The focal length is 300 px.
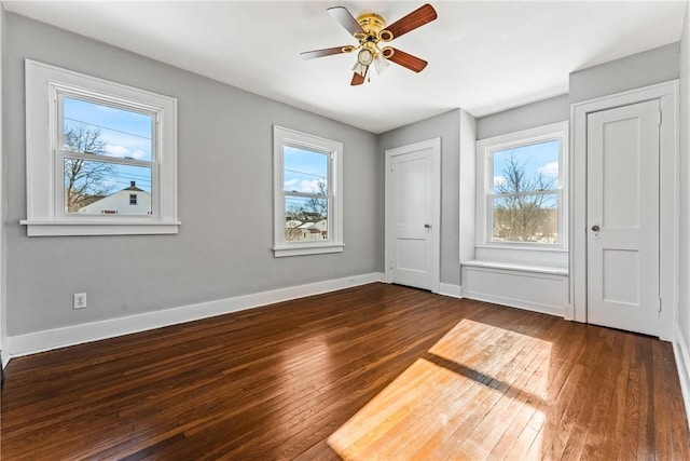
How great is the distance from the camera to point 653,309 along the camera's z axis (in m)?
2.64

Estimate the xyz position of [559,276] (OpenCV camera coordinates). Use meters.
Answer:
(2.35, 0.51, 3.27)

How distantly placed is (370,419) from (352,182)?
3.73 meters

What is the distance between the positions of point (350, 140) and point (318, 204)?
1.23 meters

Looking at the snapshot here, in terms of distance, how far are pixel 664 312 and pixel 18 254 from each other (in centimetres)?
530

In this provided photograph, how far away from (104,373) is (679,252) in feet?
14.6

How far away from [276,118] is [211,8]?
1.64 m

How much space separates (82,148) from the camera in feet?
8.31

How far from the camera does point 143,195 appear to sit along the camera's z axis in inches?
113

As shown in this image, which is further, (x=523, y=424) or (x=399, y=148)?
(x=399, y=148)

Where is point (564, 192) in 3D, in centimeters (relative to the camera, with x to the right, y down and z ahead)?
(267, -46, 362)

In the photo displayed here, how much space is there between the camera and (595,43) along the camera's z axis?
8.43 feet

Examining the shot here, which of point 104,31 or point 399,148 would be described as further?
point 399,148

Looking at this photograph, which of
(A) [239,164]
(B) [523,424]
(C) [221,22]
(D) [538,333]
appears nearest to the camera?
(B) [523,424]

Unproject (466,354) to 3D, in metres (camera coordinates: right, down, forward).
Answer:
(0.95, 0.97, 2.32)

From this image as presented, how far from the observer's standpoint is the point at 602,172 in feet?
9.47

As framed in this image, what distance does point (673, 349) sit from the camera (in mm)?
2377

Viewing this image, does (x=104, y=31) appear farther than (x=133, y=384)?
Yes

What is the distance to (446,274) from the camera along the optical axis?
167 inches

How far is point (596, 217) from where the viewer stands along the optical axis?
292 cm

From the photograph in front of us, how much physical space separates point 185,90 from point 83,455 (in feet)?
9.98

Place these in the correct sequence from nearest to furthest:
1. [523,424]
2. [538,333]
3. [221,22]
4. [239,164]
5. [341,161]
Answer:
1. [523,424]
2. [221,22]
3. [538,333]
4. [239,164]
5. [341,161]

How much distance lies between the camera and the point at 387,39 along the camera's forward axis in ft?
7.55
